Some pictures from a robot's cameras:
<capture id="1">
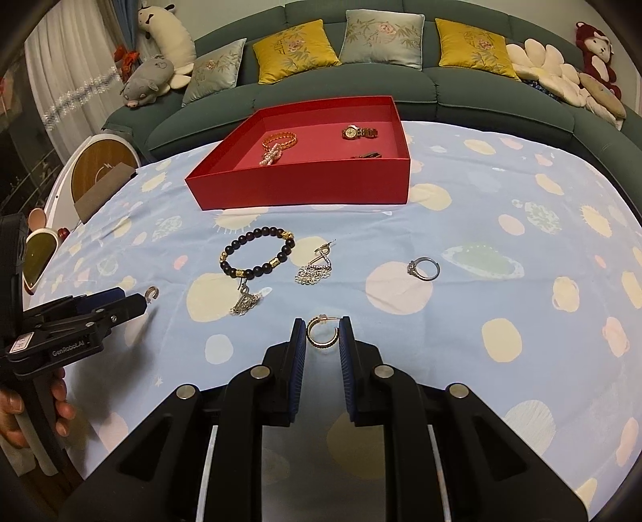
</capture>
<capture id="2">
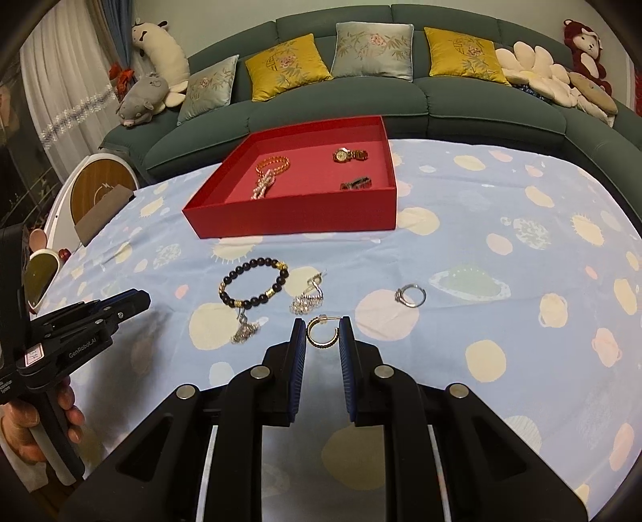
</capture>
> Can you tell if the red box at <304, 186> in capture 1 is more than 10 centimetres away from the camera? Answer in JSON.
{"value": true}
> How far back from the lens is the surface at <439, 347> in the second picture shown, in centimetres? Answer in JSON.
{"value_cm": 15.0}
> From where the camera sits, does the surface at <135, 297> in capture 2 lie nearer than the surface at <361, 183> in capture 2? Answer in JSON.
{"value": true}
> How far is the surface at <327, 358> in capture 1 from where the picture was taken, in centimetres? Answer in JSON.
{"value_cm": 14.5}
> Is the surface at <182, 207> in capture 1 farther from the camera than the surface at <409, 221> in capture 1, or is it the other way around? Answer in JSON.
{"value": "surface at <182, 207> in capture 1"}
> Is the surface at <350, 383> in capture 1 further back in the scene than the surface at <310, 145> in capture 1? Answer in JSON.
{"value": false}
